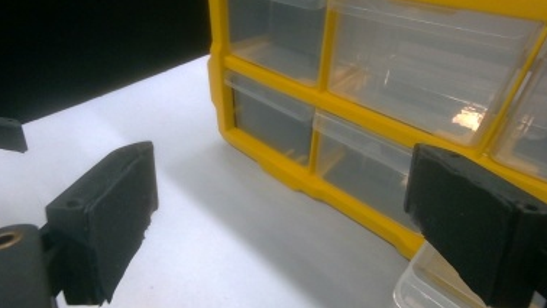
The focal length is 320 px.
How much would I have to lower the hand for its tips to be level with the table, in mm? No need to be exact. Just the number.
180
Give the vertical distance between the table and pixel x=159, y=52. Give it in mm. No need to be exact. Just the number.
33
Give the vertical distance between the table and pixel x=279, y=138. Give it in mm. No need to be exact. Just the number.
43
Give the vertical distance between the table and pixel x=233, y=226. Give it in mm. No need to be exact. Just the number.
0
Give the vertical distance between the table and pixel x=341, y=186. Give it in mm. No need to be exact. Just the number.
31
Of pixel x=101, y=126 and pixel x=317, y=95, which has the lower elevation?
pixel x=101, y=126
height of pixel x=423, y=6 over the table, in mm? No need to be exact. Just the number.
200
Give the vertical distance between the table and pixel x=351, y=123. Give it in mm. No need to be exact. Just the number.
105
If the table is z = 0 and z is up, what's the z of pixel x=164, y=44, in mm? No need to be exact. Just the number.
43
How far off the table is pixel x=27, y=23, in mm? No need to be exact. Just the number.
128
